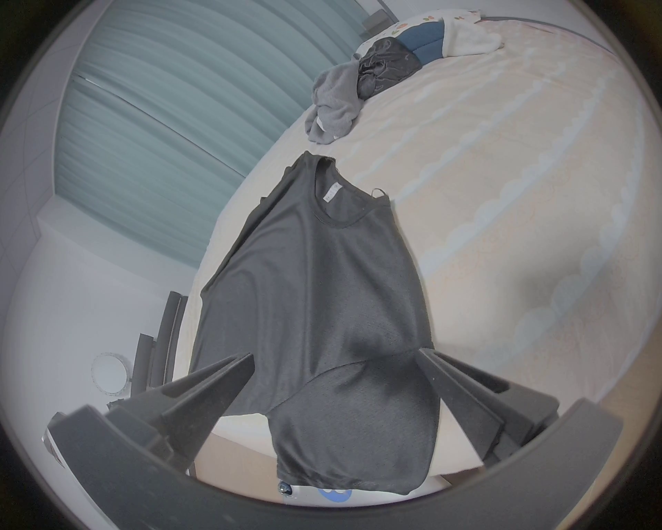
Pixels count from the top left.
the spot at pixel (307, 297) depth from viewpoint = 0.189 meters.
the spot at pixel (205, 324) depth from viewpoint = 0.413 meters.
the spot at pixel (485, 193) depth from viewpoint = 0.108 meters.
the spot at pixel (210, 327) depth from viewpoint = 0.380 meters.
the spot at pixel (326, 306) depth from viewpoint = 0.170 meters.
the spot at pixel (354, 364) depth from viewpoint = 0.125 meters.
camera range to the spot at pixel (438, 388) = 0.065 meters.
